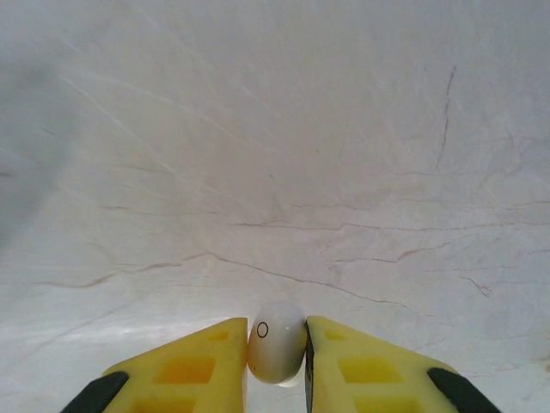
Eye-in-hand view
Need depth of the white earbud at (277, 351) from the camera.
8.4 cm.
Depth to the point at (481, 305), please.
17.7 cm.
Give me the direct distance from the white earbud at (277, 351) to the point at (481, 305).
14.5 cm.
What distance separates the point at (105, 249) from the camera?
13.8 cm.
